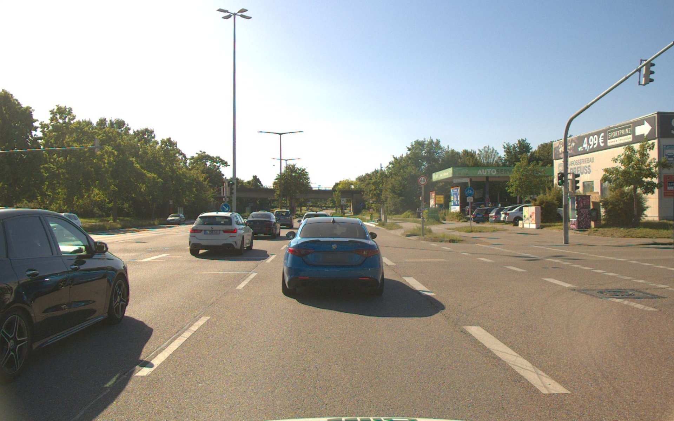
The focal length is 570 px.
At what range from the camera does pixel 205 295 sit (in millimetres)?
10411

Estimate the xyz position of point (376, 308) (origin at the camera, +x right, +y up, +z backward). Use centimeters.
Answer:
(55, -156, -914)

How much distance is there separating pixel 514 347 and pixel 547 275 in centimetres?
823

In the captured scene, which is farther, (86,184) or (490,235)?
(86,184)

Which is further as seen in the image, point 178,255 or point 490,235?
point 490,235

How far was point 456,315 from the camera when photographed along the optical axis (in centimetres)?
858

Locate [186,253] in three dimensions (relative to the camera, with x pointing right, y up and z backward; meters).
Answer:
(-5.59, -1.58, -20.32)

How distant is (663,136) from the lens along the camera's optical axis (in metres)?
32.9

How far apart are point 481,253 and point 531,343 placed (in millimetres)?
14690

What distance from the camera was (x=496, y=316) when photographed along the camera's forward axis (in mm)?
8501

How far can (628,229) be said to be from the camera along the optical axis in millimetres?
30216

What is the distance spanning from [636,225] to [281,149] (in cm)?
5530

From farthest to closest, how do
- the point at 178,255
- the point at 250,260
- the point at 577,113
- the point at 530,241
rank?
the point at 530,241 → the point at 577,113 → the point at 178,255 → the point at 250,260

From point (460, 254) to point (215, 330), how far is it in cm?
1450

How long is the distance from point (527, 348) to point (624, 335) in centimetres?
162

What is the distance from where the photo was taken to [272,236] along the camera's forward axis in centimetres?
3158

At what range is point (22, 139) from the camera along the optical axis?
47191 millimetres

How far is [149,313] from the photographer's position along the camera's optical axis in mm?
8510

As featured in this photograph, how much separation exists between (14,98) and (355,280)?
47.9m

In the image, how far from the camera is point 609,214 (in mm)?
32637

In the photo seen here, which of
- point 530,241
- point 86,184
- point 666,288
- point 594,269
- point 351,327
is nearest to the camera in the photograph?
point 351,327

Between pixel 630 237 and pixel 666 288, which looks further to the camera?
pixel 630 237

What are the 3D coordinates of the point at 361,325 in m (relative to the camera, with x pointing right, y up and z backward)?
(0.26, -1.54, -7.76)
